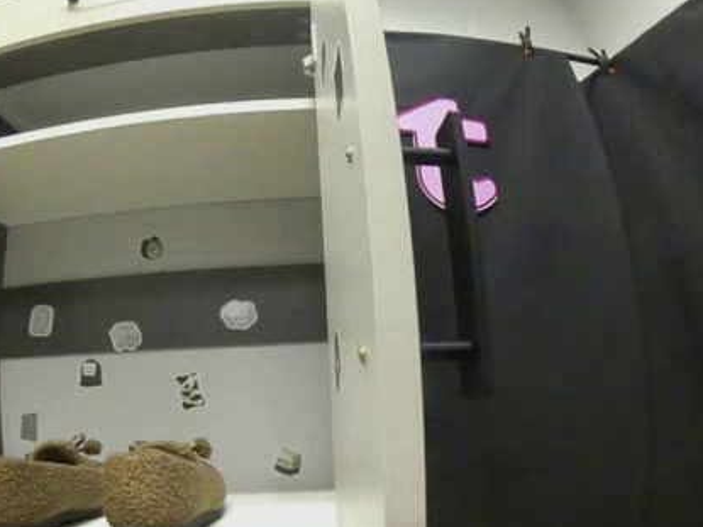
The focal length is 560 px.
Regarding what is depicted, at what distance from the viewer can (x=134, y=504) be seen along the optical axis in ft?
1.124

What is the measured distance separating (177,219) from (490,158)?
591 mm

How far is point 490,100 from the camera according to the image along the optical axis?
107.1cm

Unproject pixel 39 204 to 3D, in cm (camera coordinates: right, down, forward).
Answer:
(-43.7, -12.0, 68.5)

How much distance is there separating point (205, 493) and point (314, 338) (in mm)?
341

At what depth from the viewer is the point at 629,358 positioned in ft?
2.865

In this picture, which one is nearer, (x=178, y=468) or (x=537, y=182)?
(x=178, y=468)

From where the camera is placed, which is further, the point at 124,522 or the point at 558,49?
the point at 558,49

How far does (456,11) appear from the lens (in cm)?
175.4

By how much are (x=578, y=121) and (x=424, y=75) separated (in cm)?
33.8

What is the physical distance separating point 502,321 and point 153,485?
674 mm

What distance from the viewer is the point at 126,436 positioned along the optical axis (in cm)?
66.9

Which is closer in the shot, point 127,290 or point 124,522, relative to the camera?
point 124,522

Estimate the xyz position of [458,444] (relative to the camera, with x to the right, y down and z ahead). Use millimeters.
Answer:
(175, 319, 801)

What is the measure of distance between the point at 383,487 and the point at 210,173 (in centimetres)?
60.8

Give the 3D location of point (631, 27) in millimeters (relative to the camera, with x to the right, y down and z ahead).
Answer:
(993, -1029, 1595)

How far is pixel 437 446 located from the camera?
79.8cm

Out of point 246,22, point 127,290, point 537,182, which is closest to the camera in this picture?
point 246,22

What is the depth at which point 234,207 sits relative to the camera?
2.593ft

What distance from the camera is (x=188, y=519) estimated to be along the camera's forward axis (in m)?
0.367

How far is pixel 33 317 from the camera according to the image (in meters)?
0.707

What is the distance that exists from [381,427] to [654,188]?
99.5 centimetres

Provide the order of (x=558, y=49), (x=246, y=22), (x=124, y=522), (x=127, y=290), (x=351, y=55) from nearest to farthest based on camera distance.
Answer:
(x=351, y=55) → (x=124, y=522) → (x=246, y=22) → (x=127, y=290) → (x=558, y=49)
